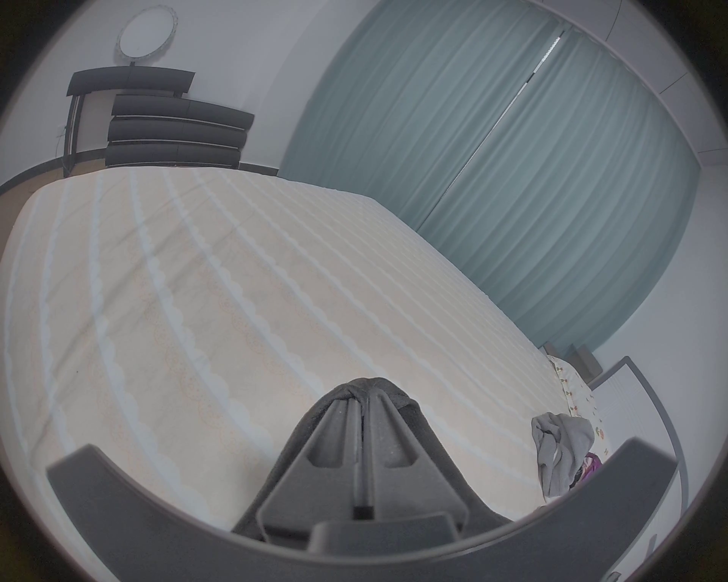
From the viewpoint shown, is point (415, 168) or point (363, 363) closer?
point (363, 363)

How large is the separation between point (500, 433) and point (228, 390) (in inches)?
16.74

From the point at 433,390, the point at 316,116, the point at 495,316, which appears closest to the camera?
the point at 433,390

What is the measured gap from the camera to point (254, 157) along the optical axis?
5.213 feet

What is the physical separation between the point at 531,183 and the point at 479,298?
0.891 meters

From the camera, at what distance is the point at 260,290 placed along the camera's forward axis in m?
0.236

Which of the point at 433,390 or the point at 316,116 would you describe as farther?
the point at 316,116

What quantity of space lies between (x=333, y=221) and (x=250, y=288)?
0.366m

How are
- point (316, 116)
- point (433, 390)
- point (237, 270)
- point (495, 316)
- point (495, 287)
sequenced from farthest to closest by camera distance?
point (316, 116), point (495, 287), point (495, 316), point (433, 390), point (237, 270)

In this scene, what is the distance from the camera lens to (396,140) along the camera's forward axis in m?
1.232

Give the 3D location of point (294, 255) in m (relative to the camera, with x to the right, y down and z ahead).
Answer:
(-0.119, -0.060, 0.326)

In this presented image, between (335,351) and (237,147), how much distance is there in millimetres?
2104

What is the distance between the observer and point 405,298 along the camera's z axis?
426mm

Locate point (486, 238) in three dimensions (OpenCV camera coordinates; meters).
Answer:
(0.827, -0.347, 1.163)

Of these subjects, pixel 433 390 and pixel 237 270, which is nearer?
pixel 237 270

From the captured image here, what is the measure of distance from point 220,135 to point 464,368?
2.196 metres

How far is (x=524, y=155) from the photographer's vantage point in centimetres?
86.9

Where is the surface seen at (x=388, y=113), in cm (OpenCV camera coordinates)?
(18.9, -135.8, 118.1)

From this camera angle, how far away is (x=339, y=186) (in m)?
1.579

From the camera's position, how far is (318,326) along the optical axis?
248 mm

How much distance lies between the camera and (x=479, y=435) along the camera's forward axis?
0.238 m

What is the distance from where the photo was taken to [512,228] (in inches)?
41.72

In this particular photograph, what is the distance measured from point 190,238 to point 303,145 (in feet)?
6.509
